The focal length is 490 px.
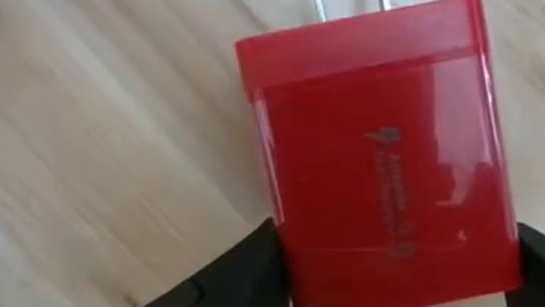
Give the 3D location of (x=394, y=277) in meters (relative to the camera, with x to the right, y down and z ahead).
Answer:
(0.022, 0.022, 0.083)

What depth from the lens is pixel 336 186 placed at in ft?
0.273

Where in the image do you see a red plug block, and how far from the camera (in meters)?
[381,156], 0.082 meters

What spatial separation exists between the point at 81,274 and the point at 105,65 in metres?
0.048

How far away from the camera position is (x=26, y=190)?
11.8 centimetres

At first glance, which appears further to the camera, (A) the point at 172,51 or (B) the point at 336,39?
(A) the point at 172,51

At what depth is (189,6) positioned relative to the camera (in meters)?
0.110

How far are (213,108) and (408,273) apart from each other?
0.184 ft

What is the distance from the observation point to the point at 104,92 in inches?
4.48

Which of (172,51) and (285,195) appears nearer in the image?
(285,195)

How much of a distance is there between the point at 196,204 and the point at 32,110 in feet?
0.135

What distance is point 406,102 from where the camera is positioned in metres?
0.080

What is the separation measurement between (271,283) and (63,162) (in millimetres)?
59

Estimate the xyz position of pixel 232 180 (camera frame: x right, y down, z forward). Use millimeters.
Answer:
(-8, 6, 112)

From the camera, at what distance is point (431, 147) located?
0.264 feet

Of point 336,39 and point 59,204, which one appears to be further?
point 59,204

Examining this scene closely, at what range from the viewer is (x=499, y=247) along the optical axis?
0.080 metres

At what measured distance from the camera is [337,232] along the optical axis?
0.084 metres
